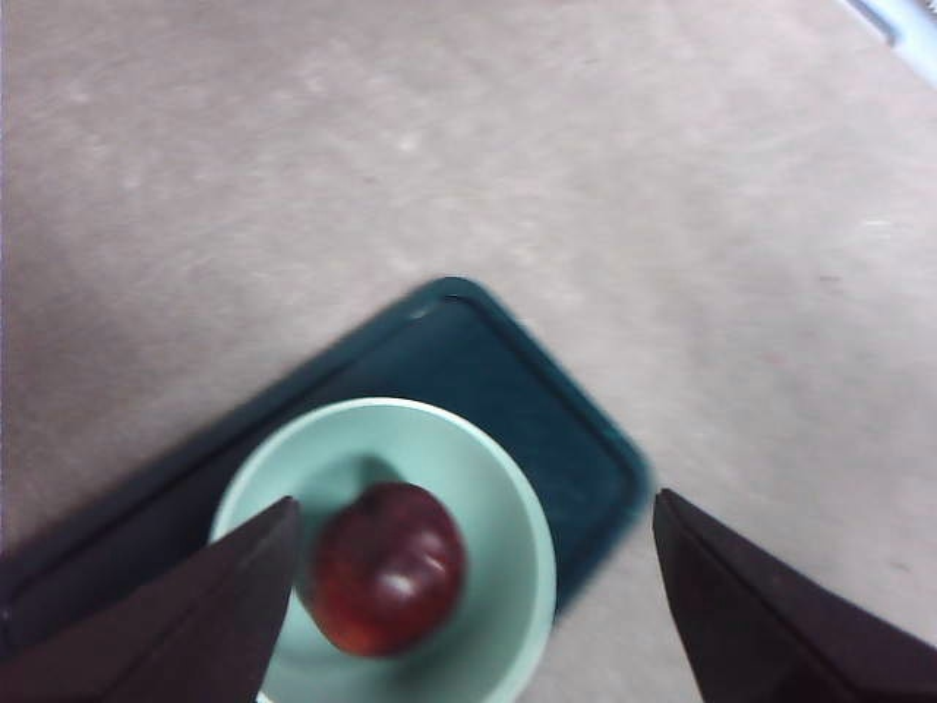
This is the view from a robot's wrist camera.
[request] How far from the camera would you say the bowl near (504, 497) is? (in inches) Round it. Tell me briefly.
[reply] The bowl near (504, 497) is at a depth of 11 inches.
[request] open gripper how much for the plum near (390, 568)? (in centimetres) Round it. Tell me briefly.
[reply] A grasp on the plum near (390, 568) requires a jaw opening of about 6 centimetres.
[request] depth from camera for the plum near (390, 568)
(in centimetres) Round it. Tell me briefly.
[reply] The plum near (390, 568) appears at a camera distance of 25 centimetres.
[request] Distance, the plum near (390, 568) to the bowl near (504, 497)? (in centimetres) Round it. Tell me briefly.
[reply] The distance of the plum near (390, 568) from the bowl near (504, 497) is about 5 centimetres.
